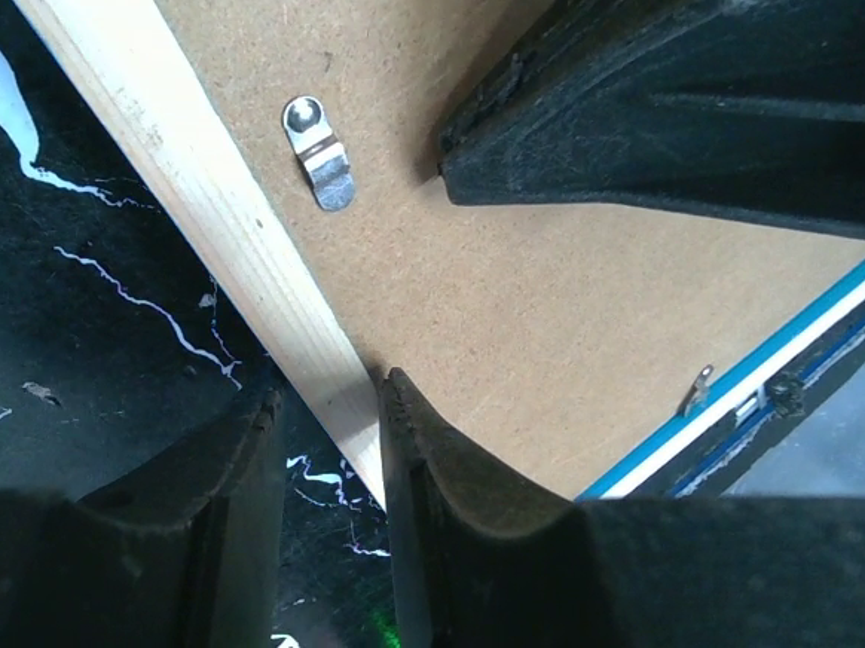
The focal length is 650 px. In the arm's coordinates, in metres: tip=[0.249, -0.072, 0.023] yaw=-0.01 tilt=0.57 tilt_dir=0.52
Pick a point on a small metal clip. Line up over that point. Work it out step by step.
Small metal clip: pixel (315, 146)
Where the gripper would land: (331, 373)
Error right in the image ≈ -0.004 m
Error up in the image ≈ 0.057 m
Image right, in the arm's axes = (cos(yaw), sin(yaw)) = (cos(-0.01), sin(-0.01)) = (1.000, -0.010)
Image up, in the arm's axes = (-sin(yaw), cos(yaw)) = (0.010, 1.000)
Move = error right × image right + error up × image up = -0.004 × (1.000, -0.010) + 0.057 × (0.010, 1.000) = (-0.003, 0.057) m
New position = tip + move = (0.249, -0.072) + (-0.003, 0.057) = (0.246, -0.015) m
Length of the move = √((-0.003)² + 0.057²) = 0.057 m
Lined up to begin with (within 0.02 m)? 0.057 ≥ 0.02, so no
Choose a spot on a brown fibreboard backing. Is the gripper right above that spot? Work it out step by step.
Brown fibreboard backing: pixel (552, 314)
Where the gripper would land: (331, 373)
Error right in the image ≈ 0.064 m
Error up in the image ≈ -0.001 m
Image right, in the arm's axes = (cos(yaw), sin(yaw)) = (cos(-0.01), sin(-0.01)) = (1.000, -0.010)
Image up, in the arm's axes = (-sin(yaw), cos(yaw)) = (0.010, 1.000)
Move = error right × image right + error up × image up = 0.064 × (1.000, -0.010) + (-0.001) × (0.010, 1.000) = (0.064, -0.002) m
New position = tip + move = (0.249, -0.072) + (0.064, -0.002) = (0.313, -0.074) m
Length of the move = √(0.064² + (-0.002)²) = 0.064 m
Lined up (within 0.02 m)? 0.064 ≥ 0.02, so no
